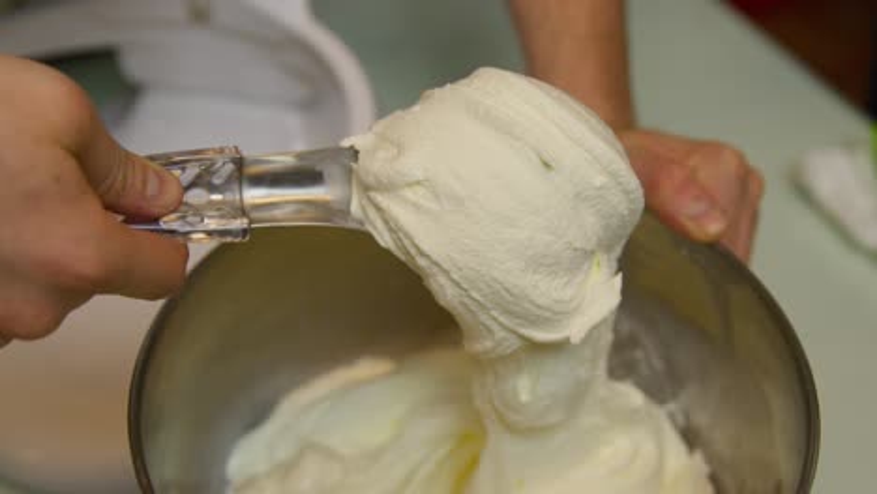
**Question:** Seen from the camera, which is farther off, the scoop handle or point (310, 47)?
**Answer:** Point (310, 47).

**Question:** Seen from the camera, which is farther off, the clear plastic scoop or point (868, 375)?
**Answer:** Point (868, 375).

**Question:** Camera-to-point (832, 302) range?
**Answer:** Around 97.2 centimeters.

**Question:** What is the distance between the camera and point (602, 87)?
**Answer:** Around 94.7 centimeters.

